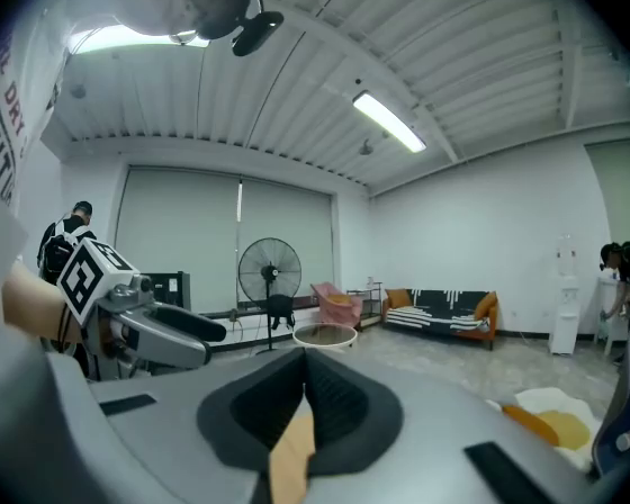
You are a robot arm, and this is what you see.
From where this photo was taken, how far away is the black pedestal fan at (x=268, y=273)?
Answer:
1.83 meters
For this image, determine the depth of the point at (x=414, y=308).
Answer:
2.50 meters
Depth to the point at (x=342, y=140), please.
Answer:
2.25 meters
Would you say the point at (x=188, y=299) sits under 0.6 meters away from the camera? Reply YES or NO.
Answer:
NO
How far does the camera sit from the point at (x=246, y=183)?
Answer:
2.54 meters
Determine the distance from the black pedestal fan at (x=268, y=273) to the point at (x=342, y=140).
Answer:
2.15 meters
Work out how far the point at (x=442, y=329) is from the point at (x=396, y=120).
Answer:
2.55 meters
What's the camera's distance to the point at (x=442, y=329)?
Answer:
1.82 meters
